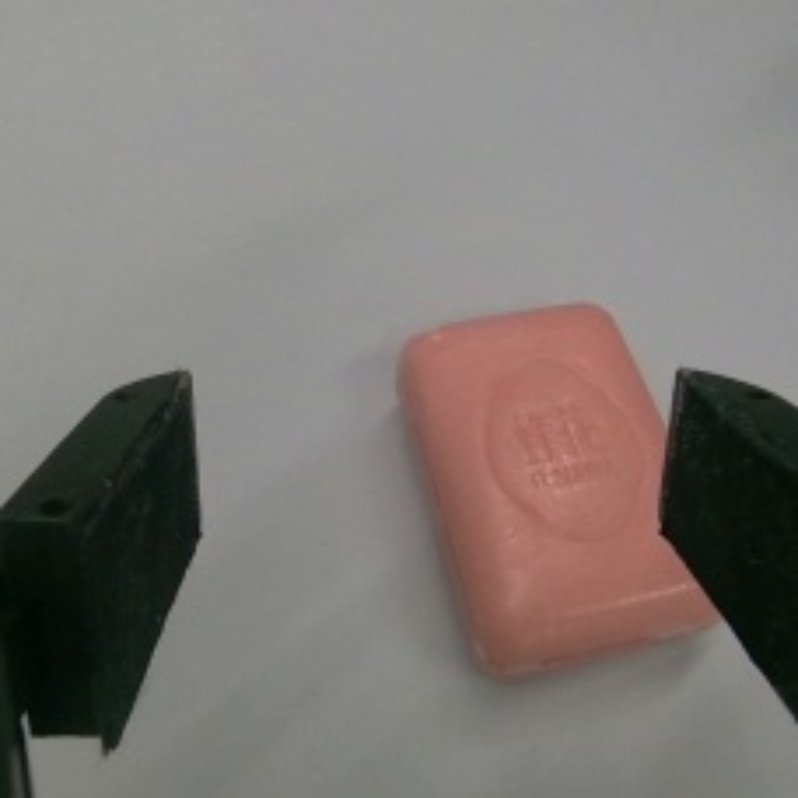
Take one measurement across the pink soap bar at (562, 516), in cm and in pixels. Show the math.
Actual size ≈ 7.3 cm
Edge pixels: (507, 317), (599, 651)
Size in the image = √((599 − 507)² + (651 − 317)²) = 346 px
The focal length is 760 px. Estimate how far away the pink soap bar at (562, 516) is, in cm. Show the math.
Distance from the camera = focal length × actual size ÷ size in the image = 760 × 7.3 ÷ 346 = 16.0 cm
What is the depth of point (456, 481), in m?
0.157
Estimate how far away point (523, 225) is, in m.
0.230
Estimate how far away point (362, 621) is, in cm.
16.7
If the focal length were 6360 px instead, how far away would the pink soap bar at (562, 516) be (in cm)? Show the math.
Distance from the camera = focal length × actual size ÷ size in the image = 6360 × 7.3 ÷ 346 = 134.2 cm
